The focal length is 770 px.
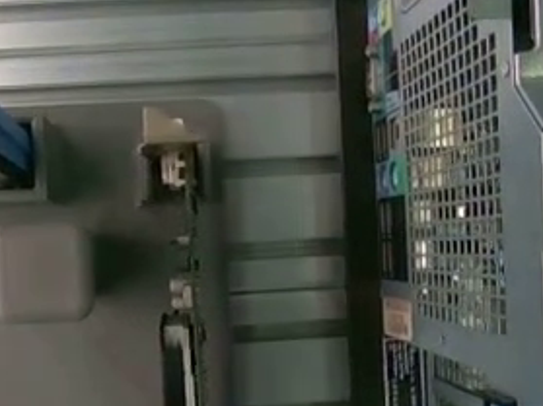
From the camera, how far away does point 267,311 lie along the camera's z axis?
0.371 m

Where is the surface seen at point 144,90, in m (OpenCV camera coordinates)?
(-0.061, -0.053, 0.369)

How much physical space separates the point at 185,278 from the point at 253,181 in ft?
0.318

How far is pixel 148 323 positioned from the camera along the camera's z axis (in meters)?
0.356

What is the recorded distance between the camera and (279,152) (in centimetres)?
37.6

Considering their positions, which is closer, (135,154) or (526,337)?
(526,337)

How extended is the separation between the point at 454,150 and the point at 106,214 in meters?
0.163

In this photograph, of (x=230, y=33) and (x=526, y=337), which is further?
(x=230, y=33)

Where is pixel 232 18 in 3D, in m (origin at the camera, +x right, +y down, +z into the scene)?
(-0.019, -0.087, 0.376)

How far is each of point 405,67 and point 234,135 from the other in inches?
3.54

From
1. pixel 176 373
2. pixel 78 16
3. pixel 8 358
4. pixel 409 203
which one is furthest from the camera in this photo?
pixel 78 16

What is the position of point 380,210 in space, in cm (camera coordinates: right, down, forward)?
(4.8, 0.4, 35.6)

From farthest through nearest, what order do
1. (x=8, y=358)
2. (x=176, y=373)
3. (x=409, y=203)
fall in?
(x=8, y=358)
(x=409, y=203)
(x=176, y=373)

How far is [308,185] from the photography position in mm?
377

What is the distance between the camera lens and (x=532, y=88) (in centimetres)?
22.8

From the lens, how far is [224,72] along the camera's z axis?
374mm

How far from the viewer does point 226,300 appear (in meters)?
0.368

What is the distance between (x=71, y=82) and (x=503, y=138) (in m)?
0.210

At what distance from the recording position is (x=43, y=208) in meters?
0.351

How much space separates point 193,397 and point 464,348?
99 mm

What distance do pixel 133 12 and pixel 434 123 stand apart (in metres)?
0.159

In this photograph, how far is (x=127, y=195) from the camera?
1.174 feet
